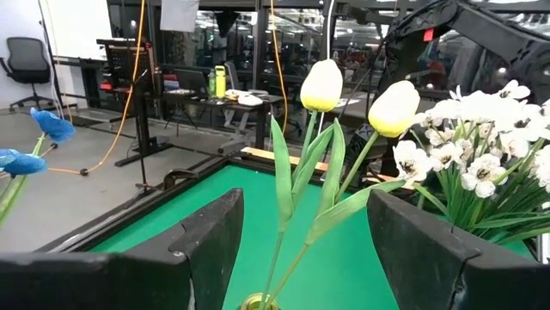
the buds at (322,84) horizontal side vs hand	right
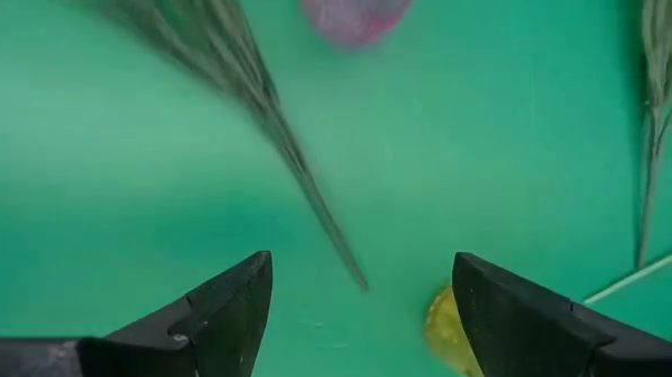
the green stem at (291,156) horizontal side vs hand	left
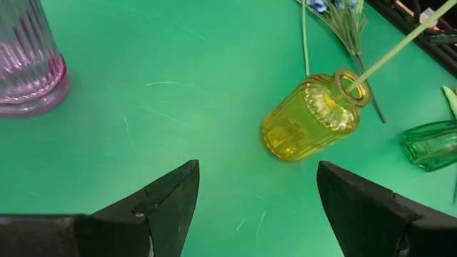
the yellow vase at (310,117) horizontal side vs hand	right
